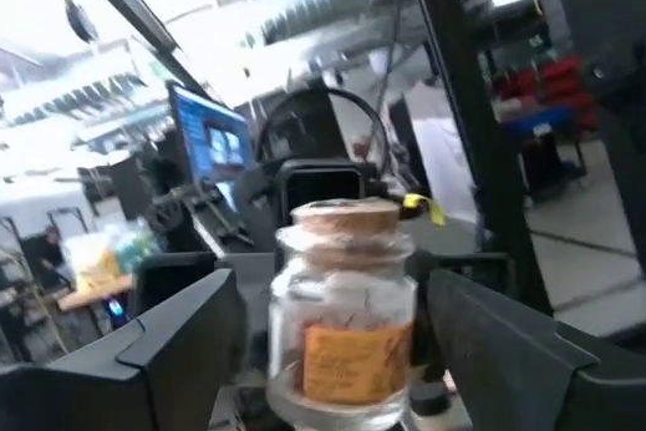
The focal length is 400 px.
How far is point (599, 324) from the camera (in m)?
2.000
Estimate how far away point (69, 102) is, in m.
4.387
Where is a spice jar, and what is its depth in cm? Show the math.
Location: (341, 308)
Endpoints: (270, 314), (412, 320)
Apparent size = √((412 - 270)² + (320 - 314)²) = 142 px
Physical size ≈ 3.6 cm
Depth = focal length × physical size / apparent size = 400 × 3.6 / 142 = 10.1 cm
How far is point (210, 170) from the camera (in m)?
1.056
